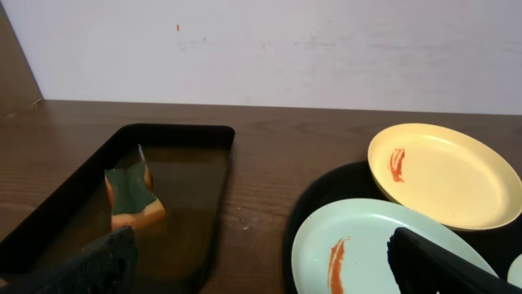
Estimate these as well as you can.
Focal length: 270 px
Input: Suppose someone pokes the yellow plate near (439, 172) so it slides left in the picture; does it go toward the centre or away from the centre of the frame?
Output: toward the centre
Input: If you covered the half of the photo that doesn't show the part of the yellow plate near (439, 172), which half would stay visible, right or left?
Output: right
